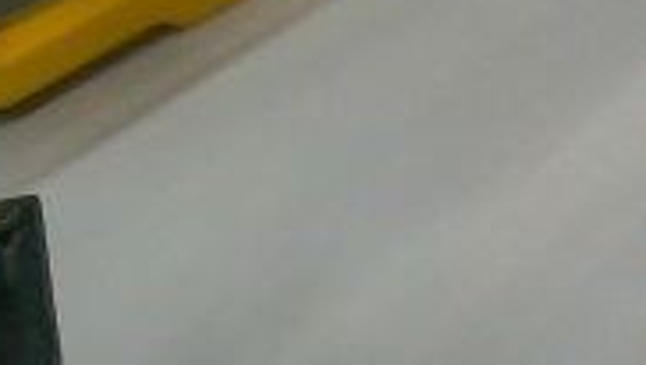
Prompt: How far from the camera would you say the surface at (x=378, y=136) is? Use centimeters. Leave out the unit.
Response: 22.9

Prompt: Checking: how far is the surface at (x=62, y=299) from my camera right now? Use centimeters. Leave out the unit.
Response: 20.1

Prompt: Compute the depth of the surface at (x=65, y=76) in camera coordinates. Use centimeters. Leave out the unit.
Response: 26.3

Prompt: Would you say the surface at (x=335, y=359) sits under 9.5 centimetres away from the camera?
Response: No

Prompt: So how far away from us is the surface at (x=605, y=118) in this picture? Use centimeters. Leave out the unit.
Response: 22.5

